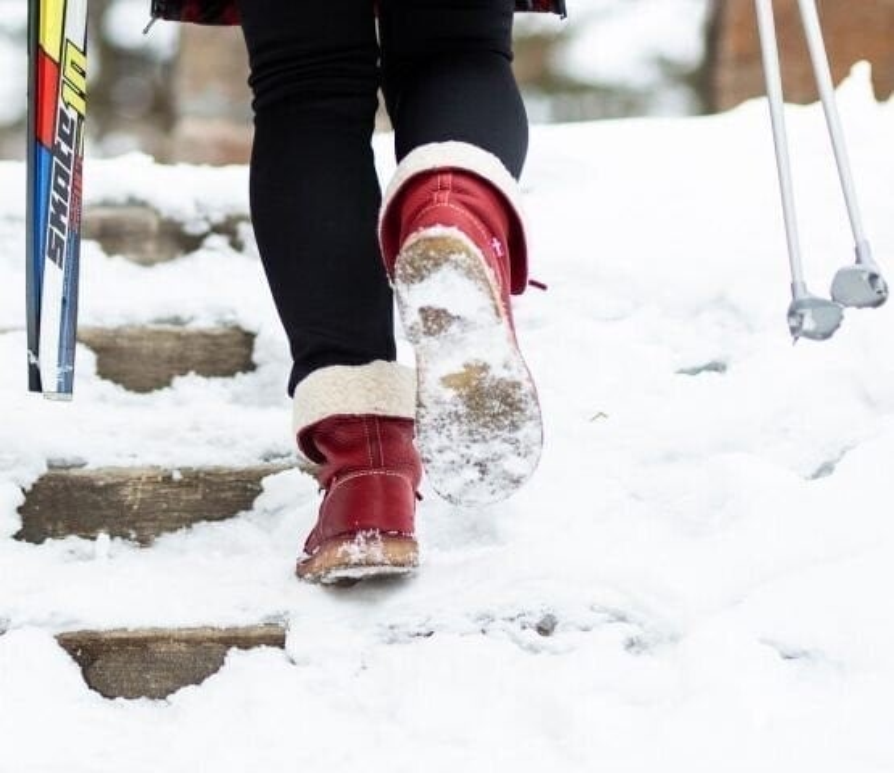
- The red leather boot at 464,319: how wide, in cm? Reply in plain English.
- The estimated width of the red leather boot at 464,319 is 9.1 centimeters.
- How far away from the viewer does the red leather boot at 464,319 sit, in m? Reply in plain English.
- Looking through the camera, the red leather boot at 464,319 is about 1.816 meters away.
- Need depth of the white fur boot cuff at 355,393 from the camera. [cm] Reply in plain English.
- Relative to the camera, the white fur boot cuff at 355,393 sits at a depth of 200.5 centimeters.
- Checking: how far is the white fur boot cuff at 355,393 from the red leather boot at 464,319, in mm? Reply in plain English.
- As the crow flies, the white fur boot cuff at 355,393 to the red leather boot at 464,319 is 223 millimeters.
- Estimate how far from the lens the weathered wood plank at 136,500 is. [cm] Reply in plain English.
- Relative to the camera, the weathered wood plank at 136,500 sits at a depth of 228.4 centimeters.
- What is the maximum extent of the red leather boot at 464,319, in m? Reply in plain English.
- The real-world length of the red leather boot at 464,319 comes to approximately 0.306 meters.
